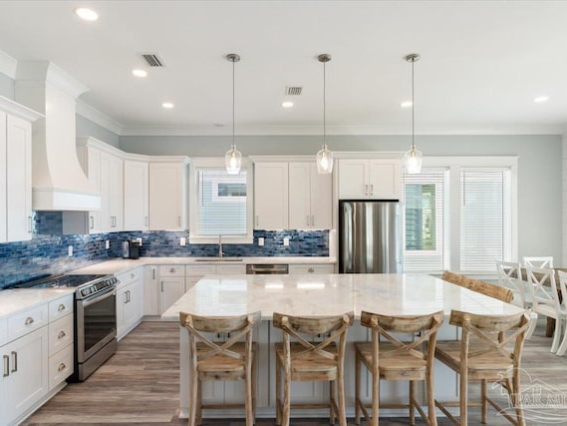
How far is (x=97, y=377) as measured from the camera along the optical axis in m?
3.29

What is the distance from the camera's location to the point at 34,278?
345 cm

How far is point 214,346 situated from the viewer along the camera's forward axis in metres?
2.11

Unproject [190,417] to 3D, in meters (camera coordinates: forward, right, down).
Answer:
(2.16, -0.60, 1.31)

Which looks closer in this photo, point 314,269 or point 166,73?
point 166,73

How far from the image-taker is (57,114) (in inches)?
134

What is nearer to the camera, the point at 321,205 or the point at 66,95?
the point at 66,95

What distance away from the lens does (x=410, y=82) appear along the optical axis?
373 centimetres

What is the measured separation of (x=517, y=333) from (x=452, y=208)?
381cm

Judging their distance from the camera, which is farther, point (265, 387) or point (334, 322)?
point (265, 387)

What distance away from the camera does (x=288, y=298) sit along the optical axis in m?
2.74

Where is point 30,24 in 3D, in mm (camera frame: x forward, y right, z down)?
(2464, -1902, -1414)

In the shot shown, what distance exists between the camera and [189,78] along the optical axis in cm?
350

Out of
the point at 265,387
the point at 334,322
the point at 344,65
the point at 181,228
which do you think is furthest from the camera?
the point at 181,228

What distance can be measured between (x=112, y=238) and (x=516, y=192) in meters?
6.59

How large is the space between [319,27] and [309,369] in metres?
2.44

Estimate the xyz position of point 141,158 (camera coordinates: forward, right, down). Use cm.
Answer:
(514, -220, -85)

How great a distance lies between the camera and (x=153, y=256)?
5532 mm

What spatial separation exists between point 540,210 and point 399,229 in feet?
8.85

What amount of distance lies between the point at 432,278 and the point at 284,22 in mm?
2926

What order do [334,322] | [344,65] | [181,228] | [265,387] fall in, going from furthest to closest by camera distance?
[181,228], [344,65], [265,387], [334,322]

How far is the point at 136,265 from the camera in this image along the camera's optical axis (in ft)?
15.2

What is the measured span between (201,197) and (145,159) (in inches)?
41.0
